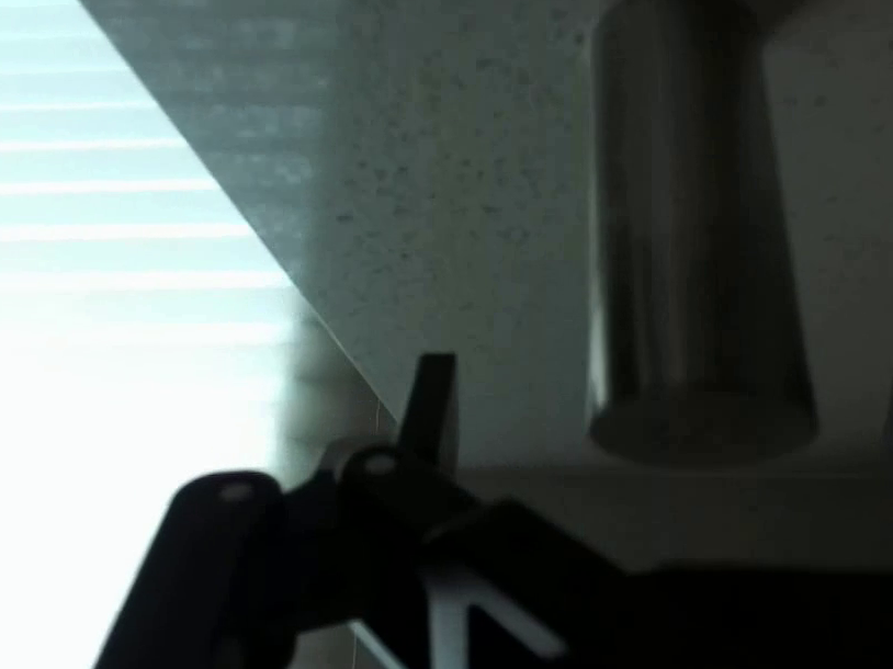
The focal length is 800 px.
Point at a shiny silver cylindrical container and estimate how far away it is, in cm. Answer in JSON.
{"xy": [699, 370], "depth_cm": 11.1}
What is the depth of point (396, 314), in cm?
29.5
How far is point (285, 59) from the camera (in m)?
0.163
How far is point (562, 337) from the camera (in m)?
0.313
